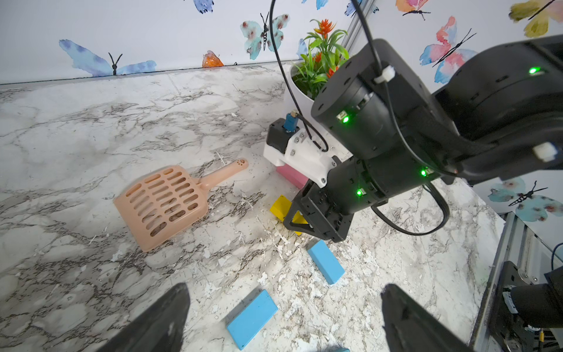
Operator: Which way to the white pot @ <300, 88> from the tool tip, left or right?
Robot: right
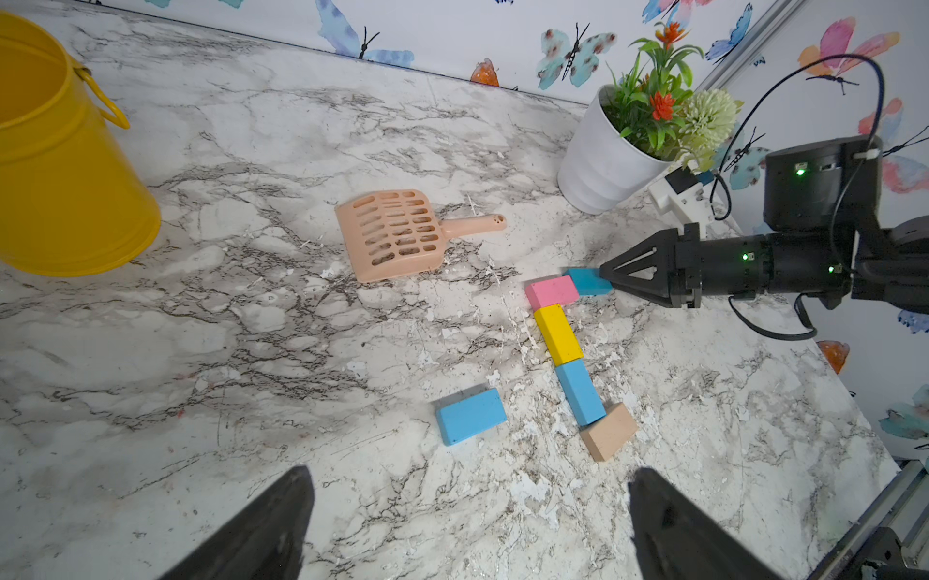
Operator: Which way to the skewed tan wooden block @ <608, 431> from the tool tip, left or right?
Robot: right
